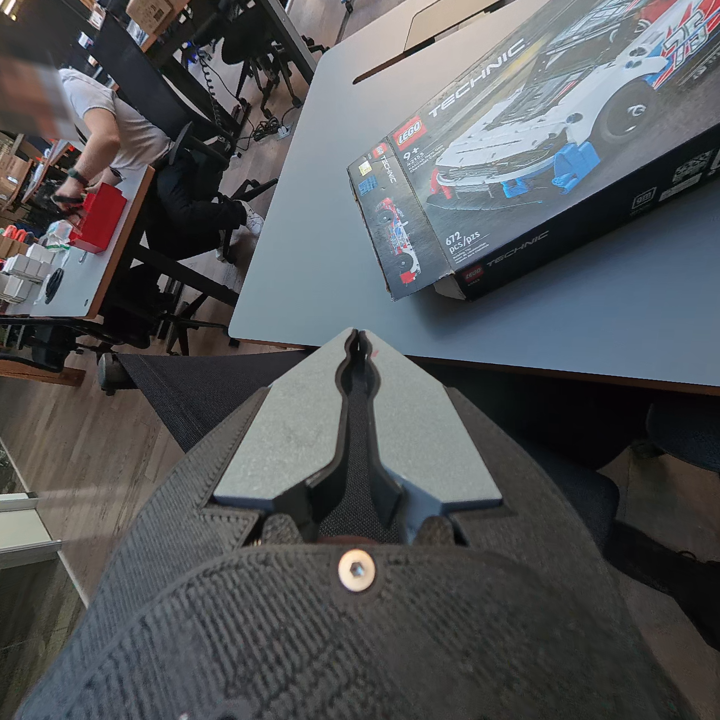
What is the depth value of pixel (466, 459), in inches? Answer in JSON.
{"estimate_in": 2.9}
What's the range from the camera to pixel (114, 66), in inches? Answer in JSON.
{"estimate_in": 58.1}
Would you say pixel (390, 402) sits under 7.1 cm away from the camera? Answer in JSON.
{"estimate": false}
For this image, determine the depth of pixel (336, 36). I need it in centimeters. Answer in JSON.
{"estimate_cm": 229.7}
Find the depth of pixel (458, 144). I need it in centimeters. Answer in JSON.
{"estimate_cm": 35.6}
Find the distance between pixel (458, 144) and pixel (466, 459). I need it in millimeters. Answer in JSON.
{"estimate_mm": 406}
